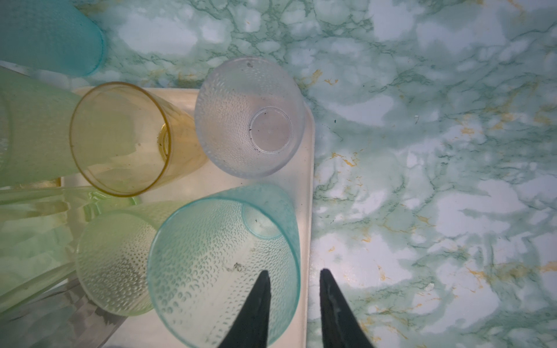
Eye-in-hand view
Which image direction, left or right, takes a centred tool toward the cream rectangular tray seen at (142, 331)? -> left
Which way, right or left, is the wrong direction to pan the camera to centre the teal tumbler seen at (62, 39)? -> right
